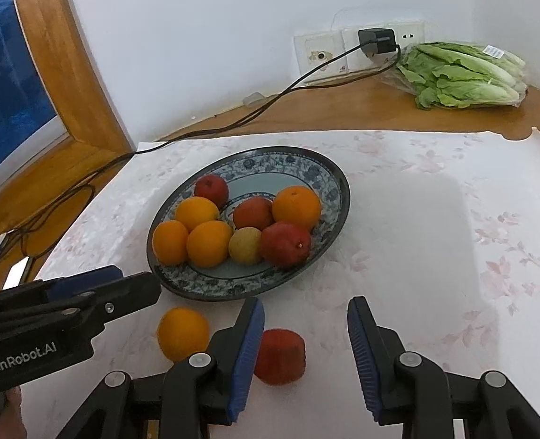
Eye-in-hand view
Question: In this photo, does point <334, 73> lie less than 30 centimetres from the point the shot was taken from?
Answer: No.

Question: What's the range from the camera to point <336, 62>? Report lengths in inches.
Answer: 18.1 inches.

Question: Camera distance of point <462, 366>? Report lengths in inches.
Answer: 4.6 inches.

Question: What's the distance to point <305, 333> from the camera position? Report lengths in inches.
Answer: 6.4 inches.

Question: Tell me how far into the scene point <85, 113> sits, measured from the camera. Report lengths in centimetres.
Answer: 40.7 centimetres.

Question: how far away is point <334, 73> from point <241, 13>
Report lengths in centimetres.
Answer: 19.9 centimetres.

